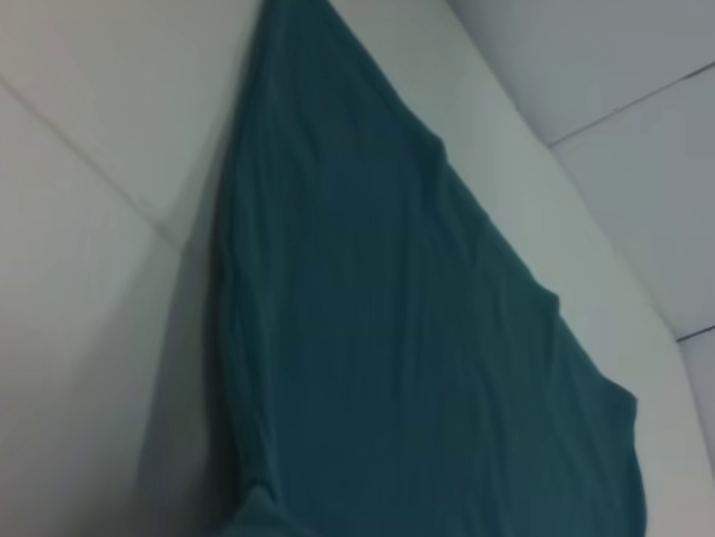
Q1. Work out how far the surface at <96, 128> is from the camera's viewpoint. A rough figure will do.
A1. 36 centimetres

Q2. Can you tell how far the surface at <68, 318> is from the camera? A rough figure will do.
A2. 31 centimetres

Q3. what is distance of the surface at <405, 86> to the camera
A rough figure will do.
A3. 70 centimetres

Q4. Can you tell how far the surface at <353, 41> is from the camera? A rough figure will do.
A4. 62 centimetres

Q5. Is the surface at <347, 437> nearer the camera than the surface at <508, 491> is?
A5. yes

